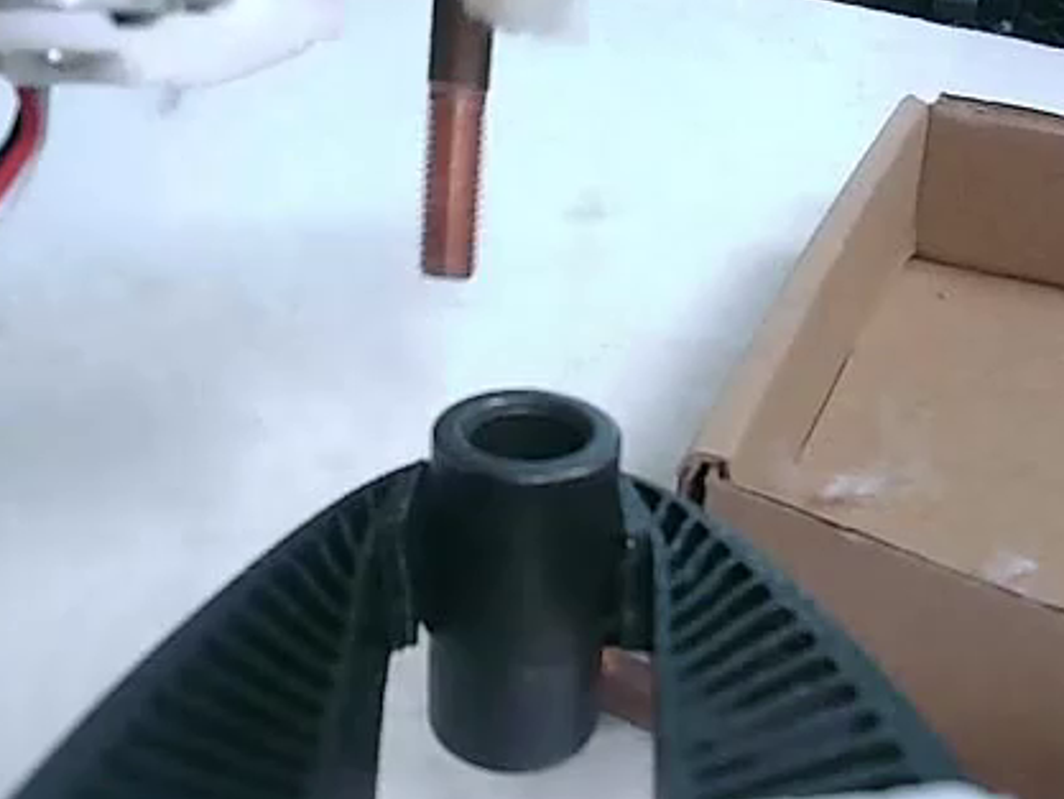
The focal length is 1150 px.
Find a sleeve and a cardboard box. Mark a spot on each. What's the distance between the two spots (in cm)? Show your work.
Sleeve: at (521, 606), depth ≈ 11.5 cm
Cardboard box: at (838, 557), depth ≈ 14.6 cm
Offset in the image plane ≈ 3.9 cm
Depth offset = 14.6 - 11.5 = 3.1 cm
Straight-line distance = √(offset in the image plane² + depth offset²) = √(3.9² + 3.1²) = 5.0 cm
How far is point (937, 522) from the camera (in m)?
0.20
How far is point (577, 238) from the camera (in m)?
0.29
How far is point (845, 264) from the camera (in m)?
0.22
